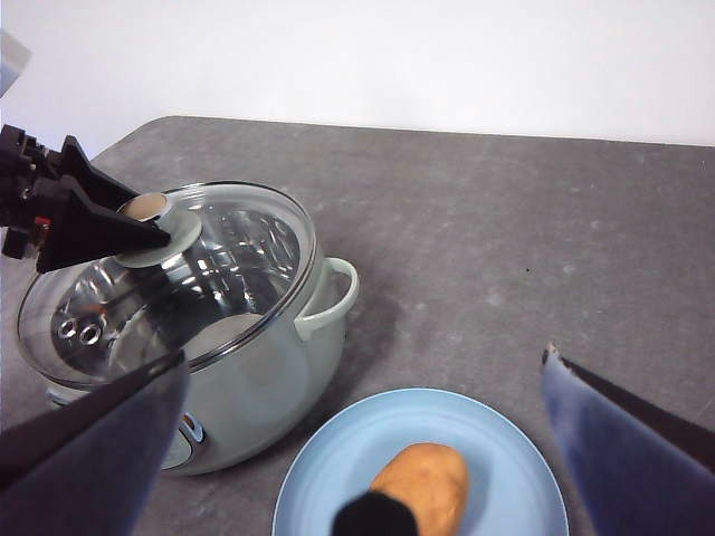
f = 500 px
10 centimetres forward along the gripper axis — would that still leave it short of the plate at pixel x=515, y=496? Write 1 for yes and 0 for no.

1

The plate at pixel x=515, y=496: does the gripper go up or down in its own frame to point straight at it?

down

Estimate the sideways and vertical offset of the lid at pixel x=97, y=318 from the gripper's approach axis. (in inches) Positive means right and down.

[-9.3, 5.2]

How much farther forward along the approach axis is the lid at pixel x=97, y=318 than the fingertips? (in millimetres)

286

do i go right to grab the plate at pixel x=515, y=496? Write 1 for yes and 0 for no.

1

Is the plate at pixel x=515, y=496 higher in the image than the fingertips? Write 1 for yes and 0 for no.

0

